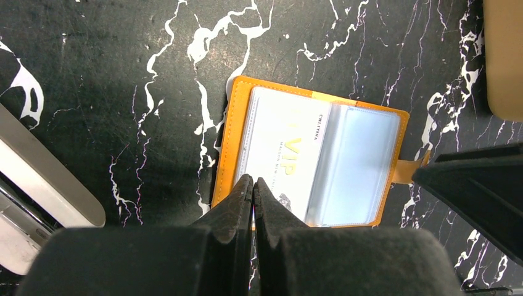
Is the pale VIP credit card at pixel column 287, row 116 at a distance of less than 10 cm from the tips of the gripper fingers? Yes.
